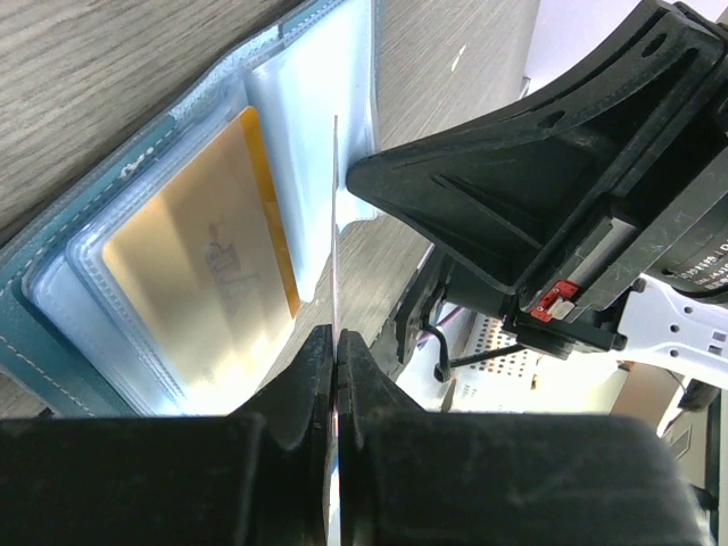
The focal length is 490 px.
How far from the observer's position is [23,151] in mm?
83

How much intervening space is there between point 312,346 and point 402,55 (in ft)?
0.532

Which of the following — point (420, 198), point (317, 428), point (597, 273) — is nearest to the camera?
point (317, 428)

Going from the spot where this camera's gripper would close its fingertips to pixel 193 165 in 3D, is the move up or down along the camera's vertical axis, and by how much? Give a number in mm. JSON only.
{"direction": "up", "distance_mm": 43}

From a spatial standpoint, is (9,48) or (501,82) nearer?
(9,48)

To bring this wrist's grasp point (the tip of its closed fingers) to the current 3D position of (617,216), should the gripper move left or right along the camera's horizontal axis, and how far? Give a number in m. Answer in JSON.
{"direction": "right", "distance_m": 0.090}

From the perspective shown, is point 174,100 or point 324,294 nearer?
point 174,100

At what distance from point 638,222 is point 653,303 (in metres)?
0.260

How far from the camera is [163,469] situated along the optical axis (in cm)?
3.1

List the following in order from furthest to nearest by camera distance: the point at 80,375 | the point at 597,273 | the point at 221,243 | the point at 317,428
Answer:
1. the point at 597,273
2. the point at 221,243
3. the point at 80,375
4. the point at 317,428

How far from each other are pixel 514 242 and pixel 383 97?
0.089 m

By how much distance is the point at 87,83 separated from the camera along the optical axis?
3.54 inches

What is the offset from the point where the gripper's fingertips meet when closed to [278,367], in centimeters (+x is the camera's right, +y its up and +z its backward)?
(-2.7, -2.3, -6.4)

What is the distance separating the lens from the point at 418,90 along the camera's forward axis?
26.2 cm

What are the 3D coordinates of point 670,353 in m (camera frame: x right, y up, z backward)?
(0.230, -0.060, -0.376)

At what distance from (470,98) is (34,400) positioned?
1.154ft

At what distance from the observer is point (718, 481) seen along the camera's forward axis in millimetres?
4076

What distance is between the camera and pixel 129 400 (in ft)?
0.370

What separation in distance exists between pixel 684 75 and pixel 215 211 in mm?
133

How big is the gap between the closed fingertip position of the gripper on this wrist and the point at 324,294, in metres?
0.084

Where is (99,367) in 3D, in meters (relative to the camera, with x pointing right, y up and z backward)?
(-0.056, -0.020, -0.101)

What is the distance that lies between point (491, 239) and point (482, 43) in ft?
0.728

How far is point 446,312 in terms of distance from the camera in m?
0.597

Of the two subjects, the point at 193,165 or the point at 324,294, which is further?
the point at 324,294

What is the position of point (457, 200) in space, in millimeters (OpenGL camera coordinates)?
(36, 28, -190)

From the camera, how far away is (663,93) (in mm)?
147

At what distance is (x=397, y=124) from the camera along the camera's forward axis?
0.819 ft
